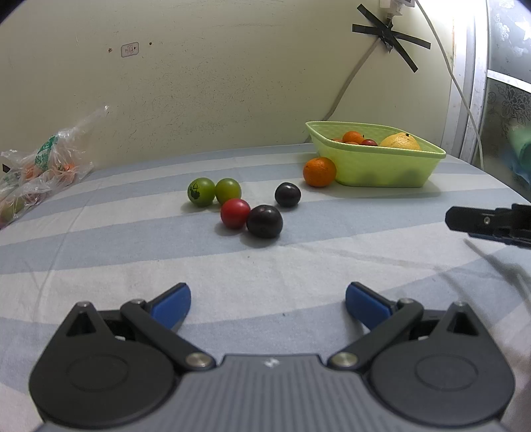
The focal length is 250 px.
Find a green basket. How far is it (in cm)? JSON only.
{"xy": [381, 168], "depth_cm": 25.8}
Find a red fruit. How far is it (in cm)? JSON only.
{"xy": [234, 213], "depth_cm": 20.1}
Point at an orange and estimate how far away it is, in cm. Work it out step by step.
Pixel: (319, 171)
Edges: (302, 172), (336, 172)
Apparent span = 336 - 302 = 34 px
Actual span ≈ 3.9 cm
Depth = focal length × actual span / apparent span = 250 × 3.9 / 34 = 28.7 cm
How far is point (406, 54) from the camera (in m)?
0.396
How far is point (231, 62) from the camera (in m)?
0.359
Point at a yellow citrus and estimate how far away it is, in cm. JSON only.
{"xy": [399, 142], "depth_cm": 26.4}
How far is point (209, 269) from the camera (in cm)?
17.4
